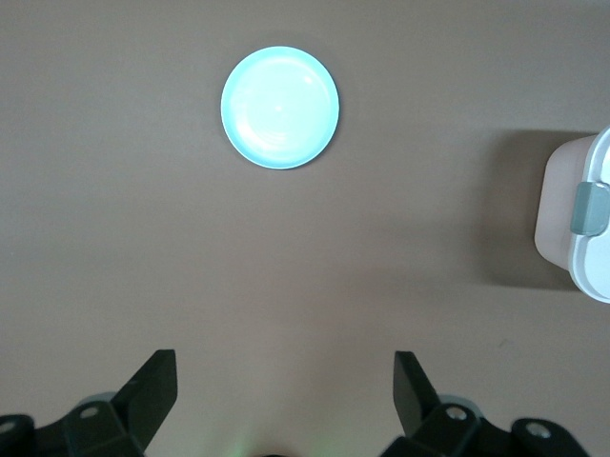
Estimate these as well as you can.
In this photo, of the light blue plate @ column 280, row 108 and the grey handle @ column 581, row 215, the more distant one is the light blue plate.
